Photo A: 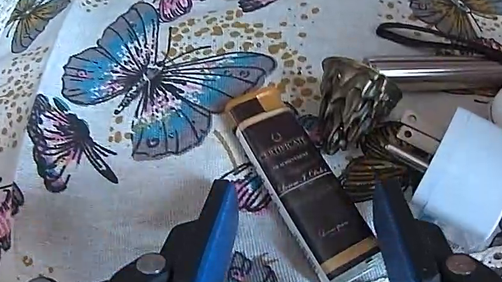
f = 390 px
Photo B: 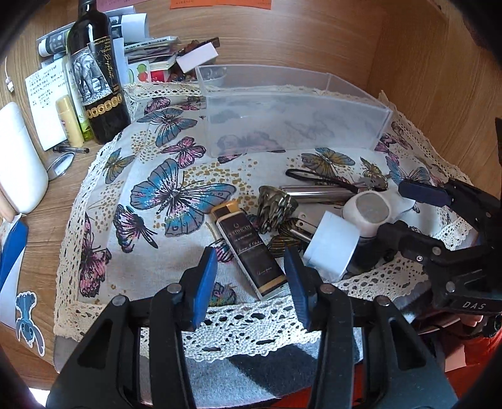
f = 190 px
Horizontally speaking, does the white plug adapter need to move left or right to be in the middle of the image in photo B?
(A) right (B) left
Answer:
B
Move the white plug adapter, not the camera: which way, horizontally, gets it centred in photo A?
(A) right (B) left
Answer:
B
